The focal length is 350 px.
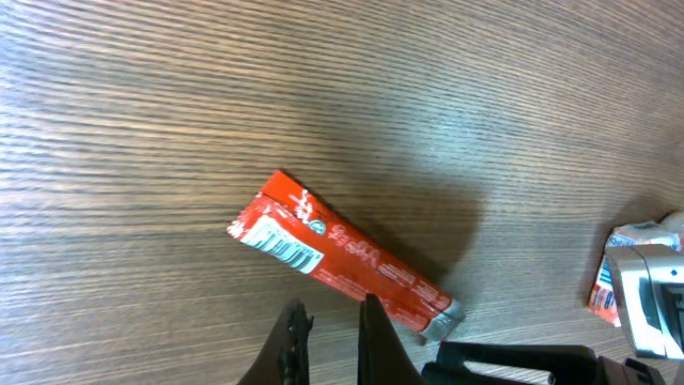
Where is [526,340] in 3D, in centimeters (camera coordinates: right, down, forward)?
(14.0, 11.2, 26.3)

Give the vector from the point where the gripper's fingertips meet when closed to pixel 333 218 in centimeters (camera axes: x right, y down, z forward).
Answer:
(-0.3, -2.2, 6.3)

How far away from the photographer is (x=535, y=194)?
0.216 metres

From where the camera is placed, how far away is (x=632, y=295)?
0.142 meters

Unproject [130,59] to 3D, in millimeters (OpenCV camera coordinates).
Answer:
(-69, -44, 112)

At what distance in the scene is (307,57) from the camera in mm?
134

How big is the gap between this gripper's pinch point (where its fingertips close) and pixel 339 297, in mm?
83

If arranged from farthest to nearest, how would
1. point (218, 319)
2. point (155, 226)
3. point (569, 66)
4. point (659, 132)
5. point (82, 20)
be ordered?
1. point (659, 132)
2. point (569, 66)
3. point (218, 319)
4. point (155, 226)
5. point (82, 20)

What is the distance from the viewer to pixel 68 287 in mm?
124

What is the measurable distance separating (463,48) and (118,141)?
149 mm

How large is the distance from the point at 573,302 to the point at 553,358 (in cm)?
12.4

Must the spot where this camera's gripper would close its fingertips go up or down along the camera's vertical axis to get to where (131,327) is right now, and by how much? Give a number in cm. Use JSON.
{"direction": "down", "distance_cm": 2.0}

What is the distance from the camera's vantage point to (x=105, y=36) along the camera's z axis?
0.352 ft

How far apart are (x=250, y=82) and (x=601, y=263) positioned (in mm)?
295

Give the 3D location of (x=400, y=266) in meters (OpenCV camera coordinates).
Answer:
(0.029, 0.037, 0.178)

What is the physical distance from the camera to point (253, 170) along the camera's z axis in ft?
0.456

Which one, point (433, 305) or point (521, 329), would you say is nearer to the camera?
point (433, 305)

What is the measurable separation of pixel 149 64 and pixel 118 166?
0.119ft

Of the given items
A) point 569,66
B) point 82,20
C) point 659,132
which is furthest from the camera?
point 659,132

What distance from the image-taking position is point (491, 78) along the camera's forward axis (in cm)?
17.4

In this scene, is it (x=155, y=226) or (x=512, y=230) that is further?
(x=512, y=230)

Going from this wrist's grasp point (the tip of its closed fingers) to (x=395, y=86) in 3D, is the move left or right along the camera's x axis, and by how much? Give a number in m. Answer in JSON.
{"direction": "right", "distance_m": 0.024}

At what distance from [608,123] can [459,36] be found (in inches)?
5.51

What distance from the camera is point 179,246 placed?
0.135 meters

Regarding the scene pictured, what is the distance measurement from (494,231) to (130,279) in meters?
0.190

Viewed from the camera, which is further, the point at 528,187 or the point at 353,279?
the point at 528,187

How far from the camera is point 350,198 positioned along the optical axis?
0.528ft
